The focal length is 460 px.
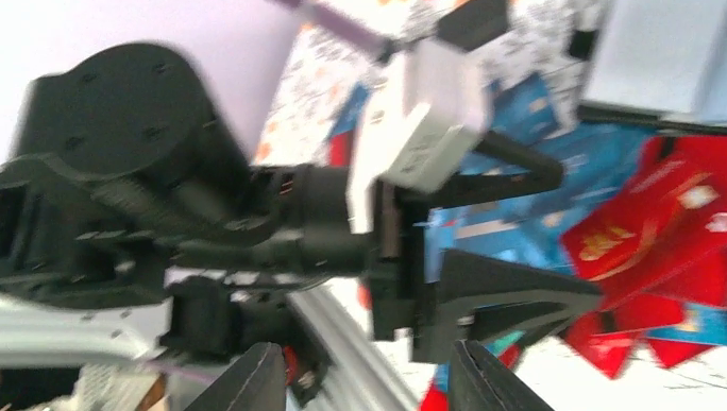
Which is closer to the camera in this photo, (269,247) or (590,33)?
(269,247)

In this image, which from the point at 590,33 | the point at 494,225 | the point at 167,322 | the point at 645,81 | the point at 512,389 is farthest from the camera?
the point at 167,322

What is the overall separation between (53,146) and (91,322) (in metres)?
0.314

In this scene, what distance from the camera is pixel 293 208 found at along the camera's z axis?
0.209 metres

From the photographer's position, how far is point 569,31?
1.059ft

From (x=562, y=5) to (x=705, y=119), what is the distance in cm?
14.2

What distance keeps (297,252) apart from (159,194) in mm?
71

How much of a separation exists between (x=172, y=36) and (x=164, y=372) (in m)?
0.601

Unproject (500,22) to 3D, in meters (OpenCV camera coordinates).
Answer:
(0.113, -0.152, 0.376)

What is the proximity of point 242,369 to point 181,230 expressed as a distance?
4.76 inches

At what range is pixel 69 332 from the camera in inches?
15.42

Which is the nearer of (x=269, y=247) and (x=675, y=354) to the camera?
(x=269, y=247)

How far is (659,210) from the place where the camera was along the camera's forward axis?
24.7 centimetres

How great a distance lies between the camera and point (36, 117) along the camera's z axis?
15.4cm

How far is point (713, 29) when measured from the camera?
24.8cm

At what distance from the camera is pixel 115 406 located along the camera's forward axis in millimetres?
857

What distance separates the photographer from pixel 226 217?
19.0cm

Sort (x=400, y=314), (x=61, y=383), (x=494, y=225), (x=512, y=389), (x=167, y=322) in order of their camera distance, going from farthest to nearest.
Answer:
(x=61, y=383) > (x=167, y=322) > (x=494, y=225) > (x=400, y=314) > (x=512, y=389)

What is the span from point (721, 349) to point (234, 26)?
674 mm

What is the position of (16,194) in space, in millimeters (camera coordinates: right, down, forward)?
(-167, -5, 217)

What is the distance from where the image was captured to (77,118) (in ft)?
0.502

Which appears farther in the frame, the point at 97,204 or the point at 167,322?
the point at 167,322

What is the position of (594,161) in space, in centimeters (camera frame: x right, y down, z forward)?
(14.6, -2.8, 28.7)
